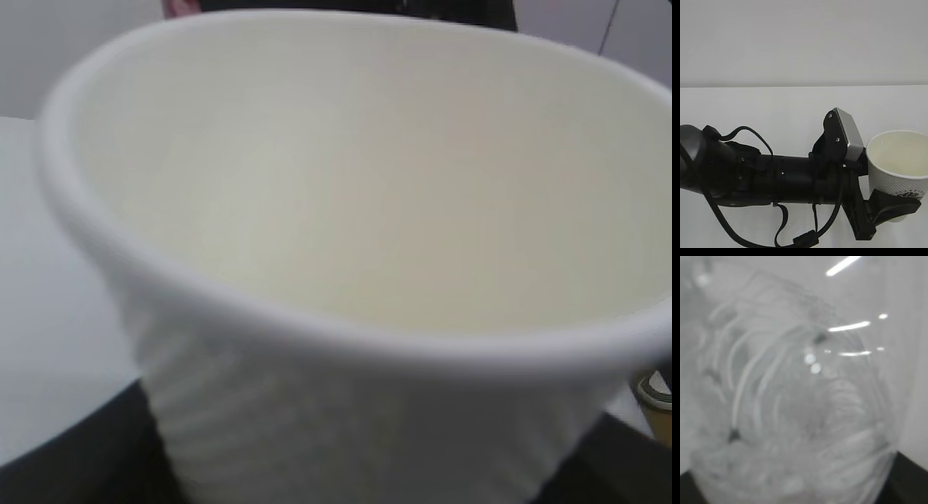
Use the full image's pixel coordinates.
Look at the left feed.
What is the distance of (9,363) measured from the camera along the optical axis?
0.28 m

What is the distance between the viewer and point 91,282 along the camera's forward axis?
0.34 metres

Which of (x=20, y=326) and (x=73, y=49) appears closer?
(x=20, y=326)

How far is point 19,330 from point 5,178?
0.20m

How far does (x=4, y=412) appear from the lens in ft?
0.83

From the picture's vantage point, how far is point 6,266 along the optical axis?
1.143 feet

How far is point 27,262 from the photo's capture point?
0.35m

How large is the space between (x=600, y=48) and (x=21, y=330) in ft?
3.44

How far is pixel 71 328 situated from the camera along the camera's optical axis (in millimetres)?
308

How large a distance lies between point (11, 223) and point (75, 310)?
0.391 feet

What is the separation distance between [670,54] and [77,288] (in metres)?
1.07

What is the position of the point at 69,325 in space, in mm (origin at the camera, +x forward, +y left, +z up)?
(309, 158, -54)

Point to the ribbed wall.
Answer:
(346, 420)

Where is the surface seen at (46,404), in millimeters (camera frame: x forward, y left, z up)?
(262, 146, -85)

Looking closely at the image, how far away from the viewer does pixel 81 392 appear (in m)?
0.27

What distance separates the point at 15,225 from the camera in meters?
0.39
